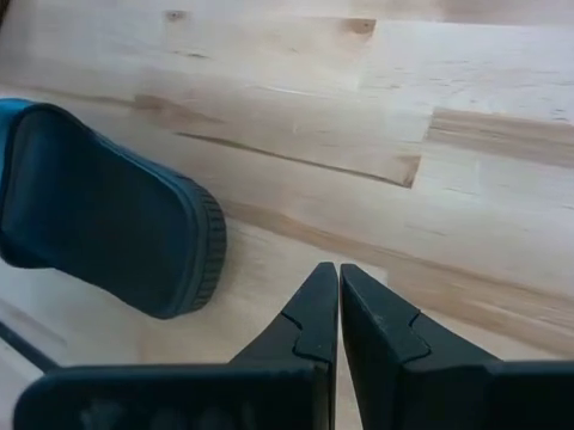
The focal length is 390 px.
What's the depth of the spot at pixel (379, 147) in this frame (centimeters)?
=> Roughly 20.7 centimeters from the viewpoint.
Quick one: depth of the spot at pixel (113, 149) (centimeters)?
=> 25.6 centimeters or so.
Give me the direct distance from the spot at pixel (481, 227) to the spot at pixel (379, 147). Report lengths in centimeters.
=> Just about 6.6 centimeters.
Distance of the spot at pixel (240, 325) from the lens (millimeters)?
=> Looks like 238 millimeters.
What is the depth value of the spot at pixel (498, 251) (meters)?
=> It's about 0.176 meters away.
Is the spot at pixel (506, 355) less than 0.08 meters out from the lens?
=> no
